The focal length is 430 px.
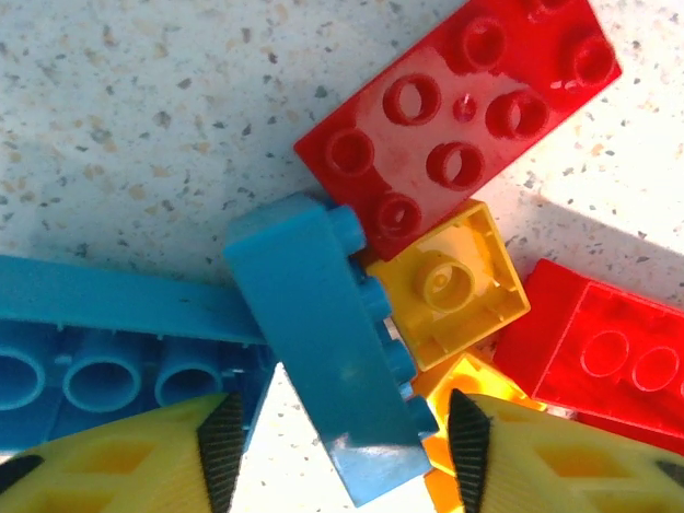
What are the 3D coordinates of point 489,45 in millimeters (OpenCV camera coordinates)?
(29, -41, 83)

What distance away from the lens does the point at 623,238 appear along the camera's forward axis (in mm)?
120

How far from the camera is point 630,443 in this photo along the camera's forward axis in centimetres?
6.7

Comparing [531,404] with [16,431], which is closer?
[16,431]

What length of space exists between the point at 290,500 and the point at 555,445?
8.7cm

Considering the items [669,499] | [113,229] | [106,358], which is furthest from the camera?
[113,229]

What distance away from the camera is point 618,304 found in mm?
102

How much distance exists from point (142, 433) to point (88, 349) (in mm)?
22

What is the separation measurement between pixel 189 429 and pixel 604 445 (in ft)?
0.218

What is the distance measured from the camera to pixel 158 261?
103 millimetres

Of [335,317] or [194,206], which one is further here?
[194,206]

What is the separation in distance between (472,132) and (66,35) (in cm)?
8.7

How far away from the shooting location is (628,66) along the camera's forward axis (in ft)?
0.350

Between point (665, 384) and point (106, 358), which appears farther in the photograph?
point (665, 384)

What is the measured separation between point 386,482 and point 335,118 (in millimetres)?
80

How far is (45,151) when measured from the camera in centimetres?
9.3

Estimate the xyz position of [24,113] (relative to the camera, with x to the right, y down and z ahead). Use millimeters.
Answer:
(-68, -31, 91)

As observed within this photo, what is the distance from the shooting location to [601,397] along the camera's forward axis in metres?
0.106

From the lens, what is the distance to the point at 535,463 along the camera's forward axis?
2.41 inches

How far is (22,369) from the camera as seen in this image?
81 millimetres

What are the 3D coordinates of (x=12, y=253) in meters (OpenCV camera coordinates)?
(-0.077, -0.001, 0.098)

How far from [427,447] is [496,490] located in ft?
0.165

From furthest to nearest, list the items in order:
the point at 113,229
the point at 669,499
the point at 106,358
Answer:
1. the point at 113,229
2. the point at 106,358
3. the point at 669,499
